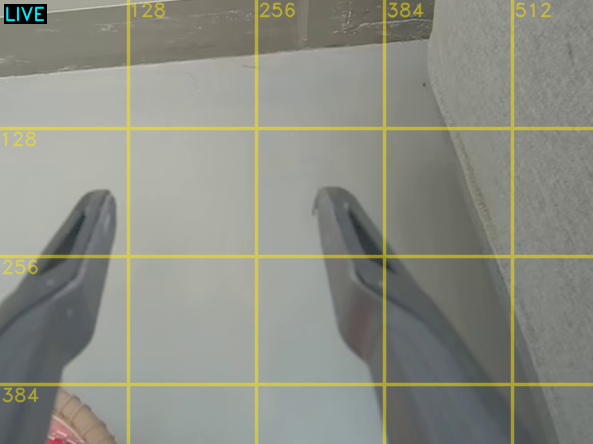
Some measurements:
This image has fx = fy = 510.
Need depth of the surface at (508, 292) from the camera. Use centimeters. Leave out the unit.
27.5

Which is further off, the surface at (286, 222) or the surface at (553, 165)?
surface at (286, 222)

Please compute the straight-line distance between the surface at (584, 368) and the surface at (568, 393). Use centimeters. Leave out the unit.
2.0

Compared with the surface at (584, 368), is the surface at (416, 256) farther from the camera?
Yes.

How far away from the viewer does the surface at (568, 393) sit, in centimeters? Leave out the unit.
22.8

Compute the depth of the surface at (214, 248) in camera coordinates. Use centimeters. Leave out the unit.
39.4

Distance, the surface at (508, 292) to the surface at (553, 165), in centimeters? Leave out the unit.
8.1

